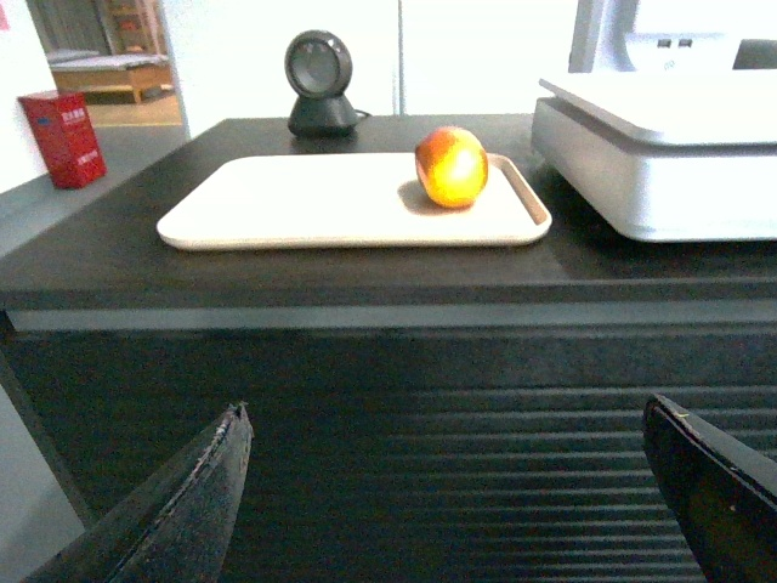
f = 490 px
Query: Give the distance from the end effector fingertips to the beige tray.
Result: 0.361 m.
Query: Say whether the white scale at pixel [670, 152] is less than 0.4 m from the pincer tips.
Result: Yes.
